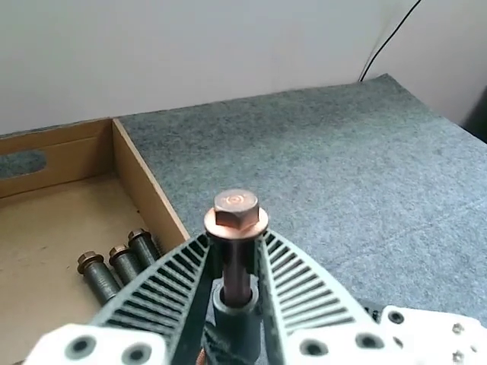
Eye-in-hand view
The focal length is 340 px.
(1) If the robot turned its wrist camera as little as possible so that the box at pixel (95, 192) ended up dead centre, would it turn left or right?
Solution: left
(2) In a vertically flipped version of this photo, is the box at pixel (95, 192) on the right or left?
Solution: left
